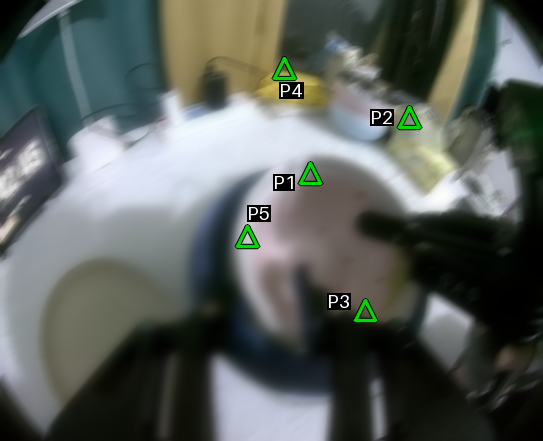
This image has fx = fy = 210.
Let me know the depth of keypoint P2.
It's roughly 24.5 centimeters from the lens.
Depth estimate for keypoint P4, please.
Looks like 60.4 centimeters.
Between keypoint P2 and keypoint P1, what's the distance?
About 25.7 centimeters.
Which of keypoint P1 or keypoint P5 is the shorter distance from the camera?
I'd say keypoint P5.
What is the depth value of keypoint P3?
Around 12.1 centimeters.
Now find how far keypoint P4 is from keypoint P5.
Looks like 74.7 centimeters.
